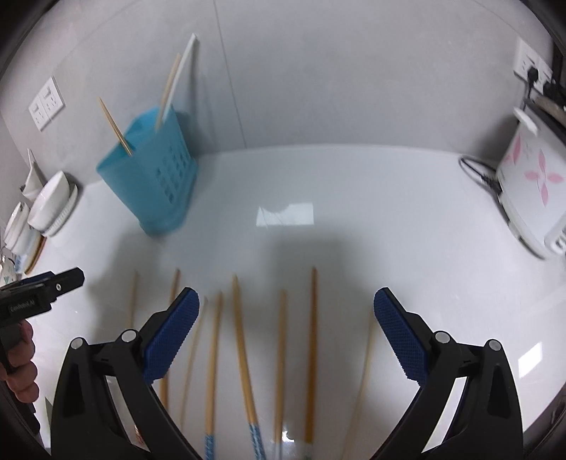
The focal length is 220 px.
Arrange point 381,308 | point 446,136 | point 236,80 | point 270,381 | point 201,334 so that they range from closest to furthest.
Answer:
point 381,308 < point 270,381 < point 201,334 < point 236,80 < point 446,136

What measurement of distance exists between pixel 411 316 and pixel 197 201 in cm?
31.2

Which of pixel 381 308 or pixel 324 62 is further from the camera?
pixel 324 62

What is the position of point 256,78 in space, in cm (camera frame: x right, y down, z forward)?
(-4.6, -22.2, 25.8)

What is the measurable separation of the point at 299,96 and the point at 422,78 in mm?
204

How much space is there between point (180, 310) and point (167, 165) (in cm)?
23.3

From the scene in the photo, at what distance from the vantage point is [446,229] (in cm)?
24.4

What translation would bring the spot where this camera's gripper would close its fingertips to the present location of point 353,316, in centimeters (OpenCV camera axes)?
(6.5, 4.9, 7.0)

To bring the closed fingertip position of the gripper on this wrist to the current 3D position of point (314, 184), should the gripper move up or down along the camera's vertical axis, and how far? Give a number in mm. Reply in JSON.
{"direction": "up", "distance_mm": 102}

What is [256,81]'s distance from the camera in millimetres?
263

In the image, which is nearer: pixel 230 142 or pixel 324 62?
pixel 324 62

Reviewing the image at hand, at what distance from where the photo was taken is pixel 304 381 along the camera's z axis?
166 millimetres

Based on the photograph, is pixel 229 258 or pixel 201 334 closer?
pixel 201 334

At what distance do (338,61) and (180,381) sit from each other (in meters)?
0.441

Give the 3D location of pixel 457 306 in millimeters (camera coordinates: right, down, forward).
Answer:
(196, 89, 185)

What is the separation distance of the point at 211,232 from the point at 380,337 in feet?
0.776

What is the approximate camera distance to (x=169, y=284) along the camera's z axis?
23.4cm

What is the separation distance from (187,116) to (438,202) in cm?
42.6

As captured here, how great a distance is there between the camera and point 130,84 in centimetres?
22.9

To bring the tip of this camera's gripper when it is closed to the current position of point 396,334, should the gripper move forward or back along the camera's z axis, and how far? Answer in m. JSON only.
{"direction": "back", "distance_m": 0.050}

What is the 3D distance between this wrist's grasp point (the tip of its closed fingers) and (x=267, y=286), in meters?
0.103

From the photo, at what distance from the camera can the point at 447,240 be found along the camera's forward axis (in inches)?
9.25

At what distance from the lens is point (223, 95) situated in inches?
11.00

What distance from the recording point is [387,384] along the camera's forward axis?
154 mm

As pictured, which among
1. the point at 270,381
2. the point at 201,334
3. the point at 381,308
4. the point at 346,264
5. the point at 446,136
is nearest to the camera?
the point at 381,308

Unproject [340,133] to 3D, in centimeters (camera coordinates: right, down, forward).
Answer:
(9.0, -16.4, 33.7)

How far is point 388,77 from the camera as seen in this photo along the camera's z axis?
0.795 feet
